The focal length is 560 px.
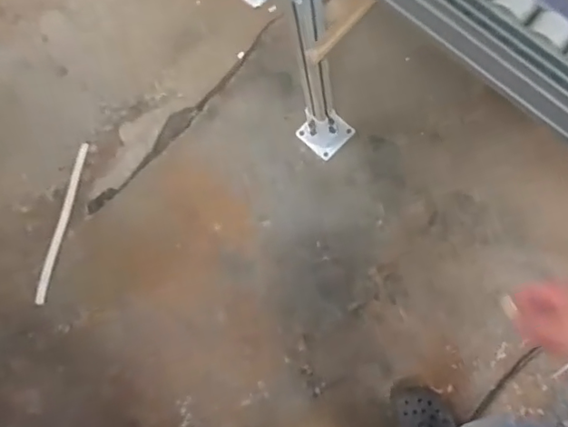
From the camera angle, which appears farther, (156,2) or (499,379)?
(156,2)

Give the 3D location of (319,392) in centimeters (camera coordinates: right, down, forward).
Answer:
(8.8, 40.8, 133.2)

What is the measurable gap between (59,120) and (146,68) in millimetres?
263

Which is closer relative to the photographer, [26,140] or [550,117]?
[550,117]

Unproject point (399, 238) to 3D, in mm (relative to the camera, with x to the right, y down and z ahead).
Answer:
(291, 62, 1389)

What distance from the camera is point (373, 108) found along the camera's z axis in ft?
5.093

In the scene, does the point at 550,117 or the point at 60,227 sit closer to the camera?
the point at 550,117

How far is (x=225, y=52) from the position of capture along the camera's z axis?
1563 mm

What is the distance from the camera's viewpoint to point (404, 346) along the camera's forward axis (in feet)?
4.339

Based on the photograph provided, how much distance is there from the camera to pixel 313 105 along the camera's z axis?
122.8 cm

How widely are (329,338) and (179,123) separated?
26.95 inches

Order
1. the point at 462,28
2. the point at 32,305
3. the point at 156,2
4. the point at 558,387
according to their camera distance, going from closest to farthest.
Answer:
the point at 462,28, the point at 558,387, the point at 32,305, the point at 156,2

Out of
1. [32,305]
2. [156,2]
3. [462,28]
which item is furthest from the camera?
[156,2]

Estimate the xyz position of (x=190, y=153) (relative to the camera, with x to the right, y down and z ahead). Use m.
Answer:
(-0.235, -0.158, 1.505)

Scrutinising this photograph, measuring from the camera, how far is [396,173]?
1413 millimetres

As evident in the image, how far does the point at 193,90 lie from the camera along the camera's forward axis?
1.558 m

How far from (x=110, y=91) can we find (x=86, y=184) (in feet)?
0.864

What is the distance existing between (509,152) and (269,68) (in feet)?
2.276

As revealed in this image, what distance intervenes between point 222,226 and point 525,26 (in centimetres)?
105.7

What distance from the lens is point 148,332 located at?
139.1 cm

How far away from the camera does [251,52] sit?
1551mm

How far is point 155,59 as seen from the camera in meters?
1.584
